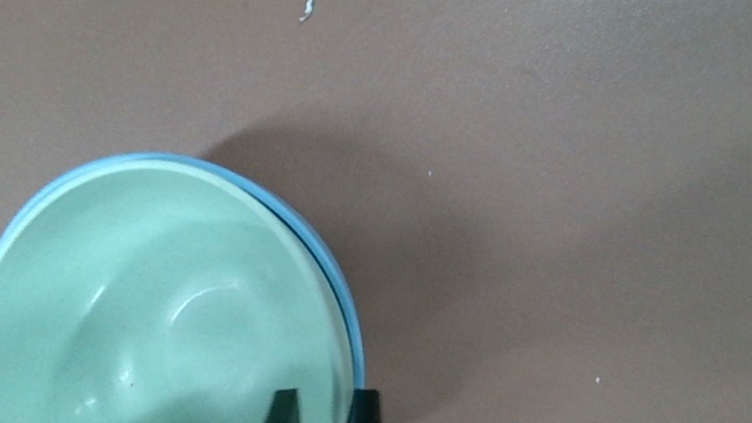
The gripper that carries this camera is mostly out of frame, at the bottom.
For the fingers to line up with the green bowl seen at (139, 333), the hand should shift 7.5 cm to the left.
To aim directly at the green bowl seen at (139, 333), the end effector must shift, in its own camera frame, up.
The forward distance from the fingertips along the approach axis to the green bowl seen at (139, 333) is 4.3 cm.
